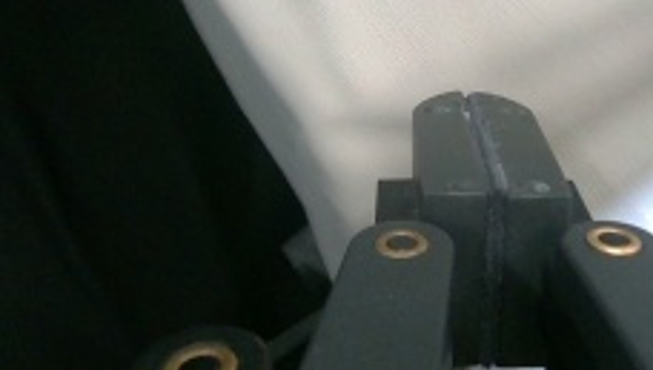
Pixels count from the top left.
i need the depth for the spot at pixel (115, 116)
approx. 28.1 cm
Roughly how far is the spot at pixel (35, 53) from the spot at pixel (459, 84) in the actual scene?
approx. 21.8 cm
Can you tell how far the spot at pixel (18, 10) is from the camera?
approx. 28.5 cm
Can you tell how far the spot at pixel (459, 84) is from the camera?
approx. 12.5 cm
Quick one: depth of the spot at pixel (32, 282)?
approx. 26.8 cm
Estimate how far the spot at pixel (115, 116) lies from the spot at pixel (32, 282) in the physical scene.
approx. 7.4 cm
